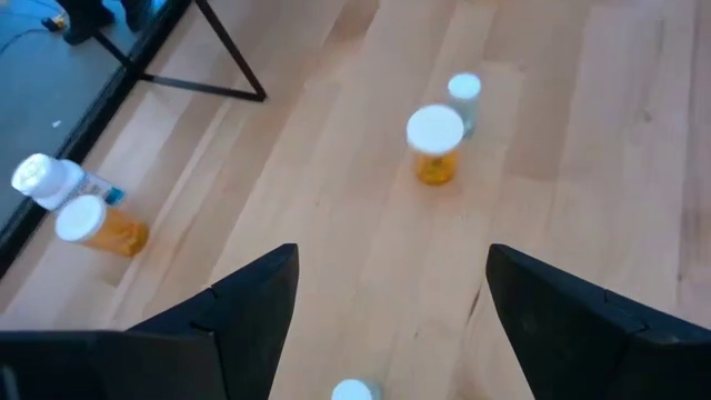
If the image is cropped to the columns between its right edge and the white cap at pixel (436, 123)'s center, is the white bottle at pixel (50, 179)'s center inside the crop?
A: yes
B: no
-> B
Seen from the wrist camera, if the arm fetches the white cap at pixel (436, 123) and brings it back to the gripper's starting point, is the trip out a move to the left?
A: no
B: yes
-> A
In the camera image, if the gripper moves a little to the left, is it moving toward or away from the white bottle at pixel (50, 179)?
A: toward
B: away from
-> A
